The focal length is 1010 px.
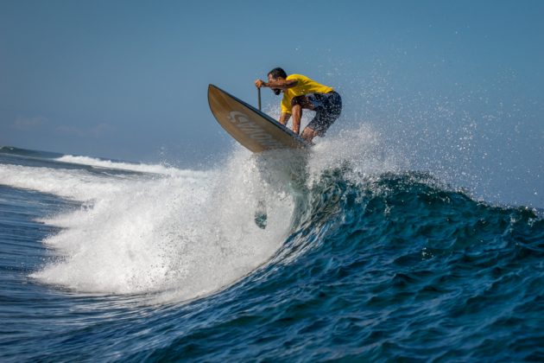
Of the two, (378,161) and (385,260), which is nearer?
(385,260)

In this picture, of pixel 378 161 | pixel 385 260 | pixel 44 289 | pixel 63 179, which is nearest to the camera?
pixel 385 260

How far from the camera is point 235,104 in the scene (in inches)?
695

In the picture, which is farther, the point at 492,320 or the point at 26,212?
the point at 26,212

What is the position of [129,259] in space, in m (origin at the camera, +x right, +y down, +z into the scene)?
(-2.79, 1.53, 19.81)

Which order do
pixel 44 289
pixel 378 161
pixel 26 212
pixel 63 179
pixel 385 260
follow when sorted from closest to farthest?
1. pixel 385 260
2. pixel 44 289
3. pixel 378 161
4. pixel 26 212
5. pixel 63 179

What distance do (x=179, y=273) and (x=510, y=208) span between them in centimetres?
540

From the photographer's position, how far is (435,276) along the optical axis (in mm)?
10586

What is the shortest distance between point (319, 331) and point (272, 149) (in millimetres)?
10313

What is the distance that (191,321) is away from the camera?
35.6 ft

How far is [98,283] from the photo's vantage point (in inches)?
703

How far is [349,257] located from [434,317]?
14.3 ft

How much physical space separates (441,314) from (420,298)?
85 cm

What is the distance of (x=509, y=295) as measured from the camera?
367 inches

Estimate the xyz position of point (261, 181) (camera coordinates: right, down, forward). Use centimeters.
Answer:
(-20, 1, 1908)

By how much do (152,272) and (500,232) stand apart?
7.20 m

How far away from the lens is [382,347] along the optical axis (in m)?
7.70

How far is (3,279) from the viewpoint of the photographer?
16250 mm

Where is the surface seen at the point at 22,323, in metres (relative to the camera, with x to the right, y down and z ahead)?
(-3.01, 1.72, 12.24)

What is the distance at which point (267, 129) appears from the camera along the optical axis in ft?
58.5

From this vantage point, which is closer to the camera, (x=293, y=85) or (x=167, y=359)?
(x=167, y=359)

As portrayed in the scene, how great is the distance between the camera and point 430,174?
1806 cm

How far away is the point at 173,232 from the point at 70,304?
629cm
